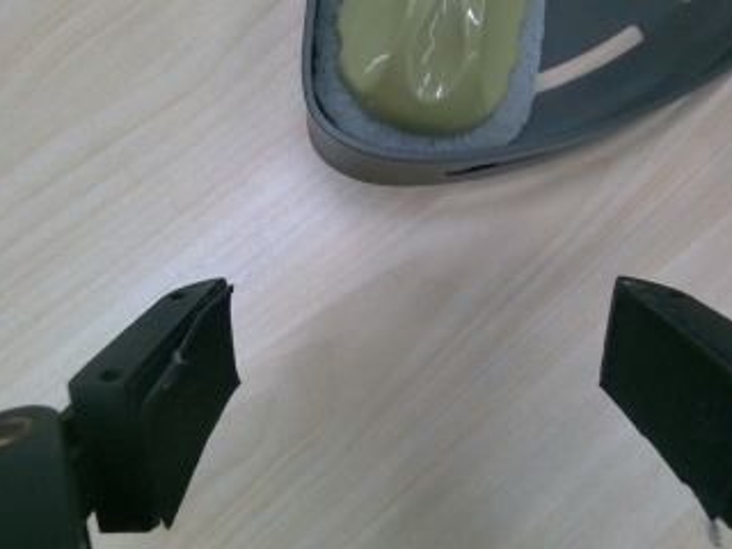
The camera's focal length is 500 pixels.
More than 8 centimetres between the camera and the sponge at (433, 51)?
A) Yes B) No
A)

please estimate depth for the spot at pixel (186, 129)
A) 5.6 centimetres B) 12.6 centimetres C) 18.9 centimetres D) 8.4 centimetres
C)

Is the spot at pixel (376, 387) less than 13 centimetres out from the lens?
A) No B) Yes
A)

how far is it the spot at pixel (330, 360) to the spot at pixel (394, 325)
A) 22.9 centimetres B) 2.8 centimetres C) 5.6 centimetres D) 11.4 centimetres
B)

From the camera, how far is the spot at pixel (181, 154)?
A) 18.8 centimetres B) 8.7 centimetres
A)

